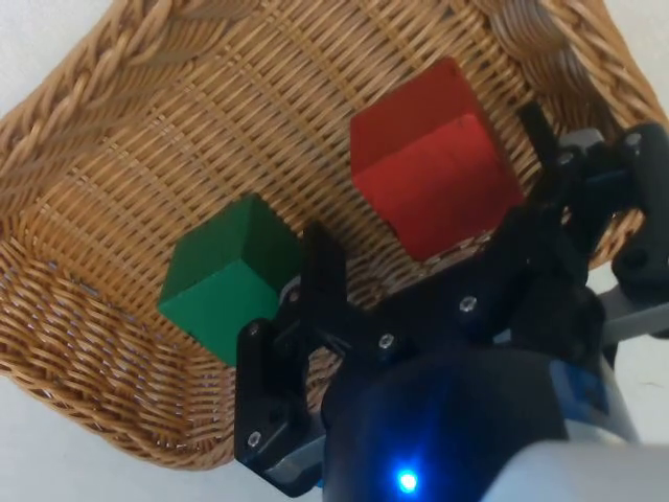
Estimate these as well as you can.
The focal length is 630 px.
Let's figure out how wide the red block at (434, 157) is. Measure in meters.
roughly 0.052 m
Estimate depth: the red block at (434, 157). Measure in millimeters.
roughly 232 mm
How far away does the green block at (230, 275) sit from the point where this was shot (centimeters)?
roughly 26.5 cm
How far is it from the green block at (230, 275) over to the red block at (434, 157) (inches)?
roughly 3.8 in
